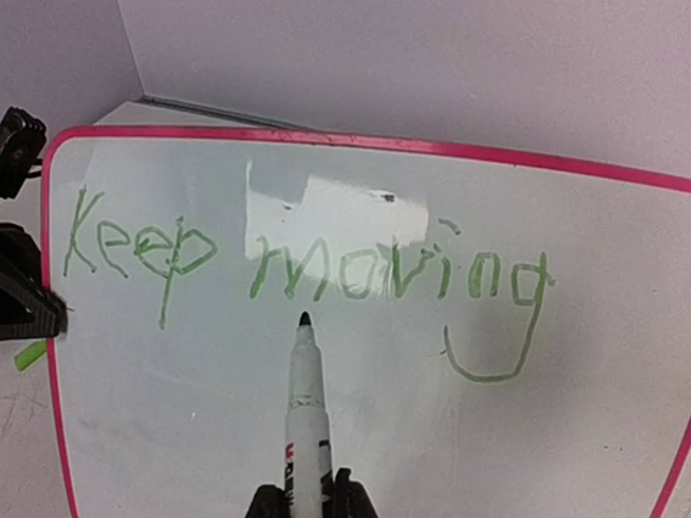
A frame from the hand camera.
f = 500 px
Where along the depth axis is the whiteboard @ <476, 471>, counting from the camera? Roughly 20.5 cm.
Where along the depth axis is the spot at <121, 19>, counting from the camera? Roughly 76.6 cm.
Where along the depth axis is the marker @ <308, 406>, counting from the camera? Roughly 10.7 cm.
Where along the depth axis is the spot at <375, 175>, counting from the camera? Roughly 19.4 cm.
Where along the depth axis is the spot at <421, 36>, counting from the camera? Roughly 54.8 cm.
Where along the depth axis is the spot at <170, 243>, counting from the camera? Roughly 22.1 cm.
